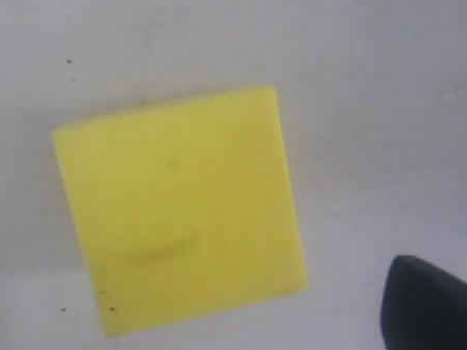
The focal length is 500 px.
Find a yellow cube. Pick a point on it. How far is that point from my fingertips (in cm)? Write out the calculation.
Where the fingertips would meet: at (182, 318), depth ~ 12.1 cm
Yellow cube: at (180, 192), depth ~ 13.2 cm
Forward = object depth - fingertip depth = 13.2 - 12.1 = 1.1 cm
Right of the fingertips ~ 0.0 cm
Down from the fingertips ~ -3.1 cm
Distance = sqrt(forward**2 + right**2 + down**2) = sqrt(1.1**2 + 0.0**2 + (-3.1)**2) = 3.3 cm
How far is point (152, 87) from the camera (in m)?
0.188
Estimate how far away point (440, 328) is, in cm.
9.8
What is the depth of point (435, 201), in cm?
20.6
